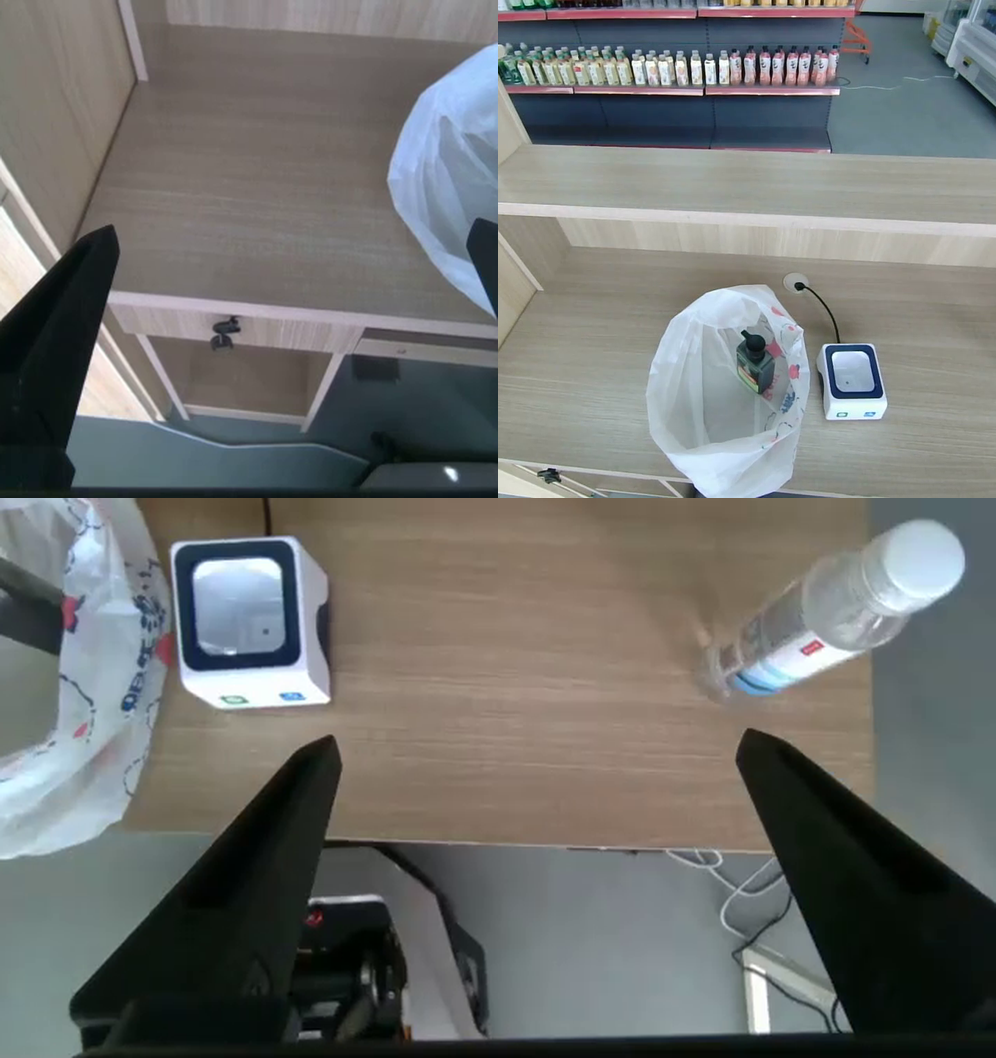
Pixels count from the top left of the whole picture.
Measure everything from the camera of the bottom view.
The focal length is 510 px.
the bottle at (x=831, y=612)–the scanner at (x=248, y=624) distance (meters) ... 0.365
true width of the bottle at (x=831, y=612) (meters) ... 0.054
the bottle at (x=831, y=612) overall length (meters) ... 0.167
